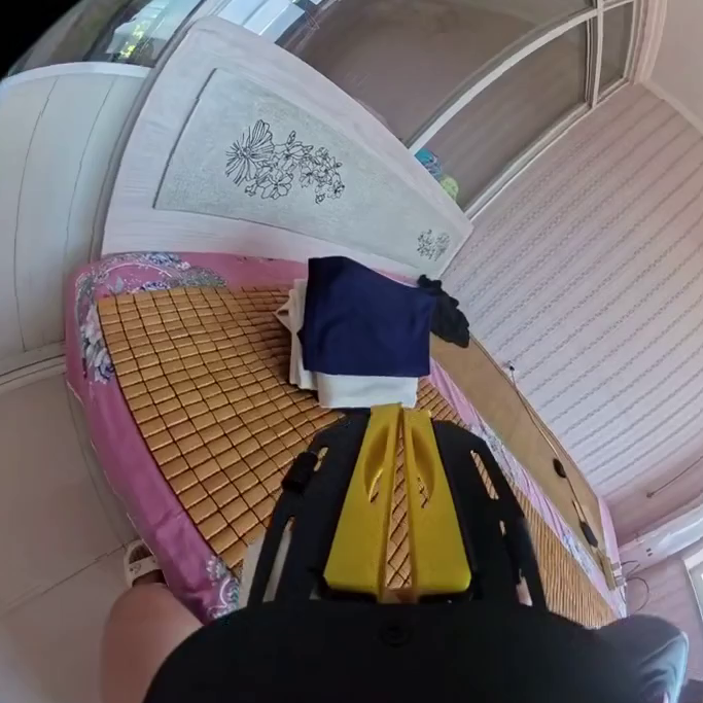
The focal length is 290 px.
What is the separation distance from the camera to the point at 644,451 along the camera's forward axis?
146.1 centimetres

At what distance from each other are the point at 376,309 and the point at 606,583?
77.46 inches

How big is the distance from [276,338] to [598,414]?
2.410m

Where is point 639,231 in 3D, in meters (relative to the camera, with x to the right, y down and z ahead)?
(1.994, -1.027, 1.351)

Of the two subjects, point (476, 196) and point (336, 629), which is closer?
point (336, 629)

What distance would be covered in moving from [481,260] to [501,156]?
899mm

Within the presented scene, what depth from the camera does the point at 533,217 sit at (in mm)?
1848

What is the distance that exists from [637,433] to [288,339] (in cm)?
262.3

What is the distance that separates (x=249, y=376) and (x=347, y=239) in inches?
35.41

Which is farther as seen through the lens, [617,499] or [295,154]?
[617,499]

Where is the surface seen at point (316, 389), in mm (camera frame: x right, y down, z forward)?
(-81, 85, 662)

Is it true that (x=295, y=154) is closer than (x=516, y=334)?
Yes

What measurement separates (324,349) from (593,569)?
179.8 cm

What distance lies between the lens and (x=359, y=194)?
1111 mm

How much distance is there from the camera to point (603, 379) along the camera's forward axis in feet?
5.503

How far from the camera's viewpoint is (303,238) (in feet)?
3.620

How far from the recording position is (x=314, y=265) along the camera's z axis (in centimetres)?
62.8

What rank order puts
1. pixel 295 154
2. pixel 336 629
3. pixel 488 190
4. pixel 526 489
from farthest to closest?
1. pixel 488 190
2. pixel 526 489
3. pixel 295 154
4. pixel 336 629

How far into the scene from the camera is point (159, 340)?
0.527m

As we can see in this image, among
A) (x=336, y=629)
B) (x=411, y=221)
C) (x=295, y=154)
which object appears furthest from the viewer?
(x=411, y=221)

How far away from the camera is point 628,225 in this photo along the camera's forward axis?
1.401 m

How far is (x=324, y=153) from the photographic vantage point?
0.863 metres

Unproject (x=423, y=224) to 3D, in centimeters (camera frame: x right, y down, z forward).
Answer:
(38.9, -74.9, 159.7)
